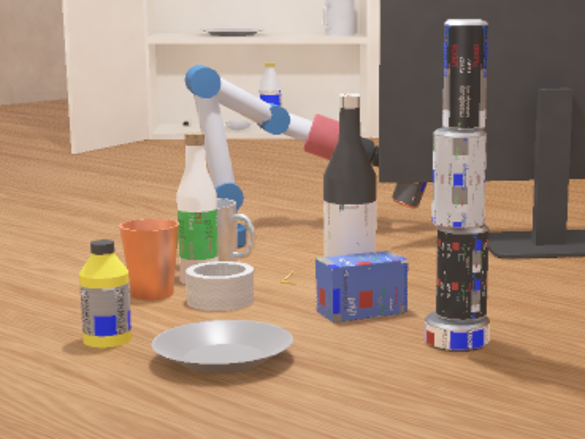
As for the bottle at column 197, row 208 and the surface at column 477, row 298, the farther away is the bottle at column 197, row 208.
Depth comparison of the surface at column 477, row 278 and the surface at column 249, row 268: the farther is the surface at column 249, row 268.
The distance from the camera to the monitor at column 557, row 76 is 191 cm.
From the viewpoint of this photo, the surface at column 395, row 290 is 158 cm away.
